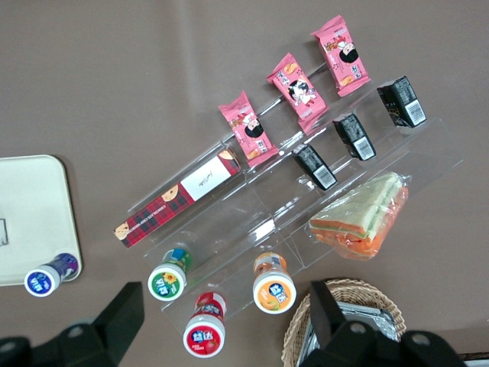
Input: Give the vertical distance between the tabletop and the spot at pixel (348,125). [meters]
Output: 0.143 m
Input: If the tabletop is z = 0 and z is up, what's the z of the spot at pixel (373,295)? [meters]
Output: 0.048 m
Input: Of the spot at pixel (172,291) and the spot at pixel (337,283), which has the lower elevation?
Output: the spot at pixel (337,283)
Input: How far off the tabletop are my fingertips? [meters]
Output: 0.439 m
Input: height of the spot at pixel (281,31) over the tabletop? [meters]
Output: 0.000 m
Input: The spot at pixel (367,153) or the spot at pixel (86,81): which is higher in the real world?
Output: the spot at pixel (367,153)
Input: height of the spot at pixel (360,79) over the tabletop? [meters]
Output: 0.056 m
